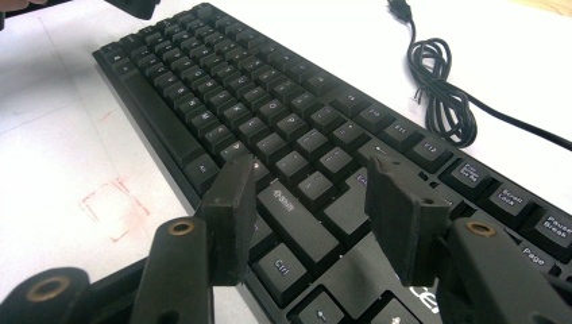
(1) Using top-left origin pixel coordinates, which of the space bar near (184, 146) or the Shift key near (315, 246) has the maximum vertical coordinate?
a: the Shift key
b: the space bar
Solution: a: the Shift key
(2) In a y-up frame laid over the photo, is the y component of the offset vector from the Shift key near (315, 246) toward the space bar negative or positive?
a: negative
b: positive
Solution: b: positive
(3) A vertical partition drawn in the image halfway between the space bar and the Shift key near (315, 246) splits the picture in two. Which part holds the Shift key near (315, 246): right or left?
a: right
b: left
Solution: a: right
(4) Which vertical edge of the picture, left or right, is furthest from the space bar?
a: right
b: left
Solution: a: right
